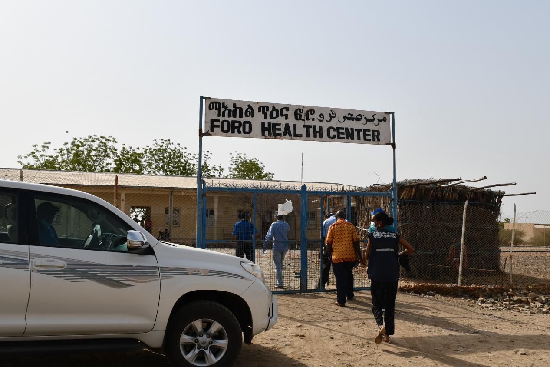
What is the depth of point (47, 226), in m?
4.73
